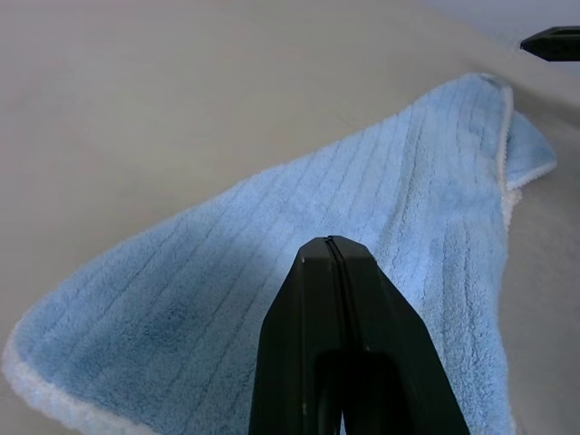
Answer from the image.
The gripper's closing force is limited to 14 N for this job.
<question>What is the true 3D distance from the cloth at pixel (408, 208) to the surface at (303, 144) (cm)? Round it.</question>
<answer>7</answer>
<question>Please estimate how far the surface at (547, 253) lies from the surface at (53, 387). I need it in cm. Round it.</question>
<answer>25</answer>
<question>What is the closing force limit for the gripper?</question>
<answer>The closing force limit is 14 N.</answer>
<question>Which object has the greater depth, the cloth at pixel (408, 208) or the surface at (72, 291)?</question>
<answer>cloth at pixel (408, 208)</answer>
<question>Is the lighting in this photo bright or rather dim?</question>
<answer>Rather dim</answer>
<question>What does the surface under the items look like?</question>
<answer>It is a plain, smooth, greyish-beige surface.</answer>
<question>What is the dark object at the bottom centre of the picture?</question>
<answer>Part of the gripper</answer>
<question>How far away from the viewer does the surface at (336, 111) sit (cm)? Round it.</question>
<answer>26</answer>
